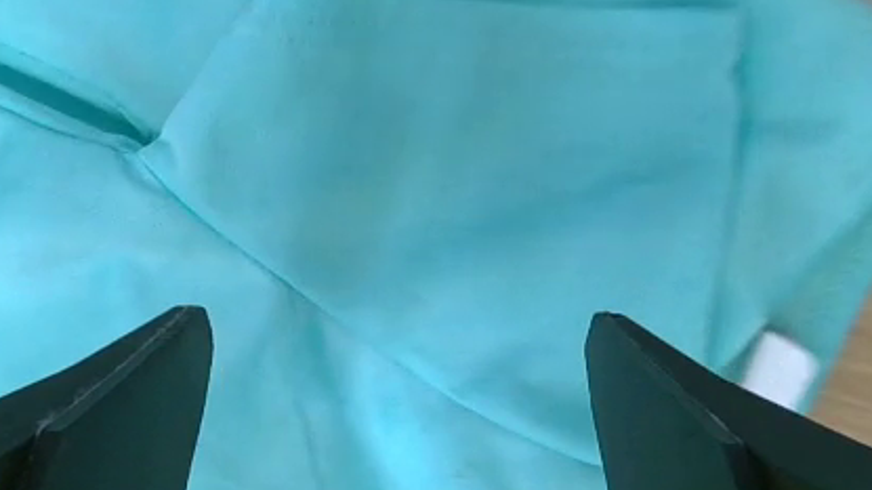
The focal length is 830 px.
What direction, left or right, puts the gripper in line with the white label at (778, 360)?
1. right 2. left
1
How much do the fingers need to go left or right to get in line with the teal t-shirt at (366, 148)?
left by 1.0 cm
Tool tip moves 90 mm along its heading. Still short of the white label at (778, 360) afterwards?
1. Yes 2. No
2
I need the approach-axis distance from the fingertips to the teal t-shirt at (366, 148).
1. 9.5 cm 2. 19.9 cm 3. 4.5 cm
1
